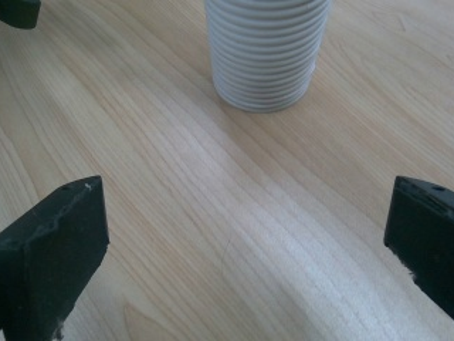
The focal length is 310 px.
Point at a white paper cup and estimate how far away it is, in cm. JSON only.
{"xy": [266, 31], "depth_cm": 15.8}
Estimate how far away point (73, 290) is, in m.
0.074
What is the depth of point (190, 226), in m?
0.181
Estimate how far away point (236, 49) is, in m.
0.175
